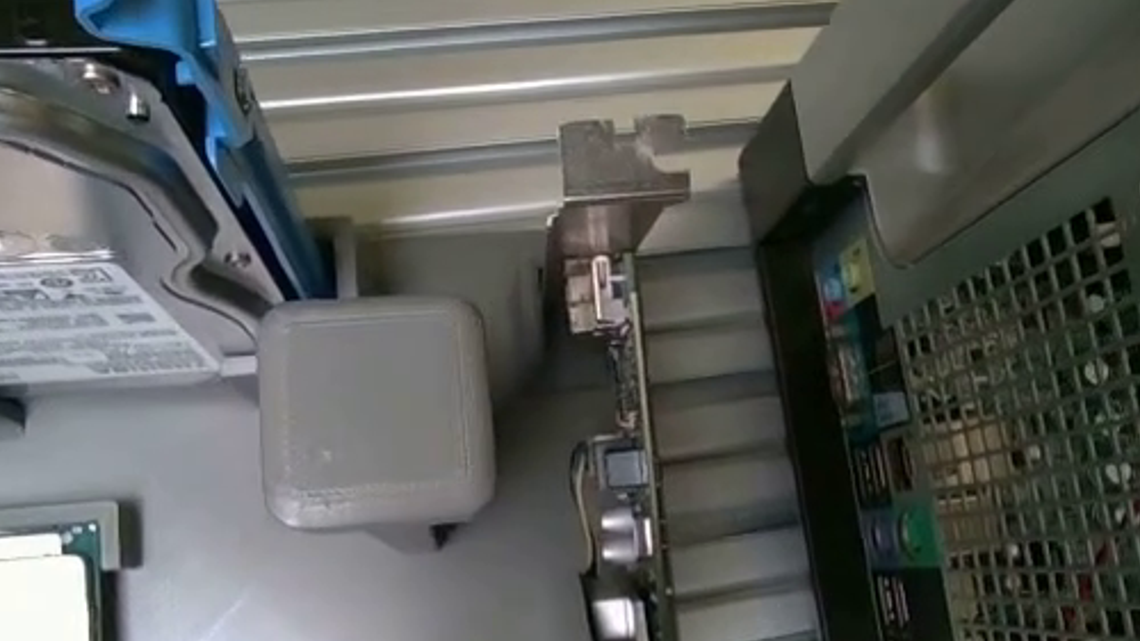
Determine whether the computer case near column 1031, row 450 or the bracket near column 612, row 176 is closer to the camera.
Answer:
The bracket sits closer.
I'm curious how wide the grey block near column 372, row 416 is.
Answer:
I'd say 2.8 centimetres.
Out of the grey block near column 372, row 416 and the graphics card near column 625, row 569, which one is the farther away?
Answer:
The graphics card, by depth.
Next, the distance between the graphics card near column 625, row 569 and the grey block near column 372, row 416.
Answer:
That's roughly 7.7 centimetres.
